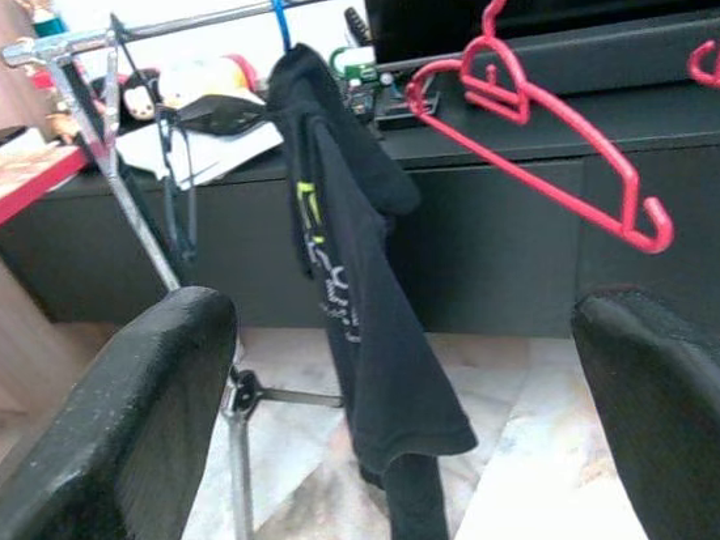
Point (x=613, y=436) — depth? 8.9 cm, roughly.
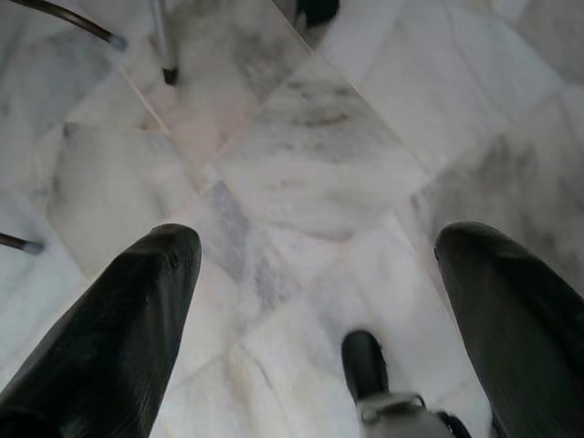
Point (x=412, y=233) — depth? 67.2 cm, roughly.
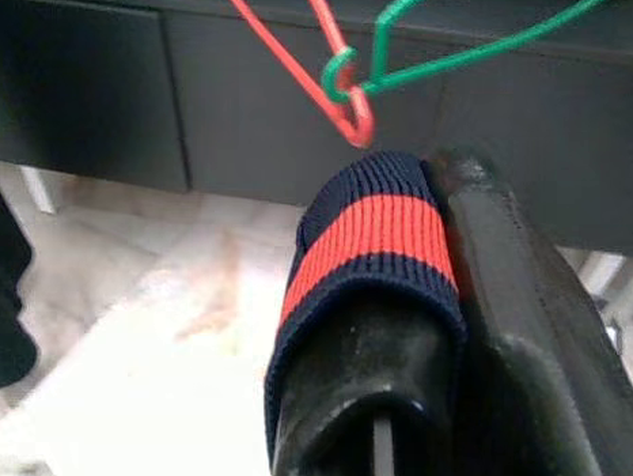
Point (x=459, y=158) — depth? 7.8 cm, roughly.
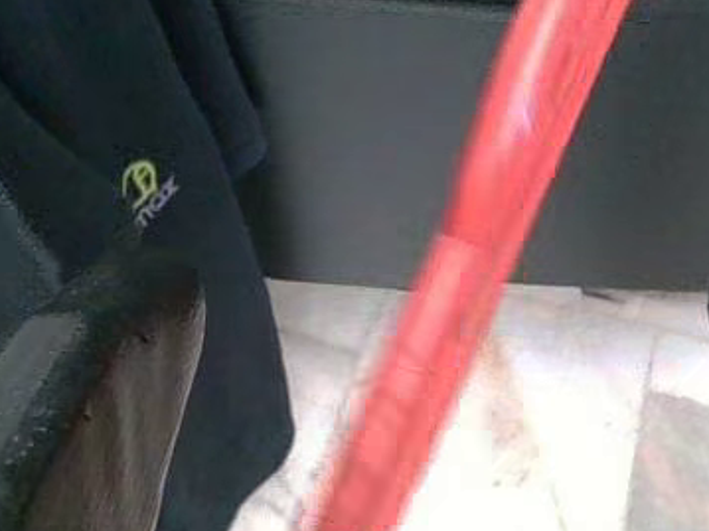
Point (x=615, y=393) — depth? 85.8 cm, roughly.
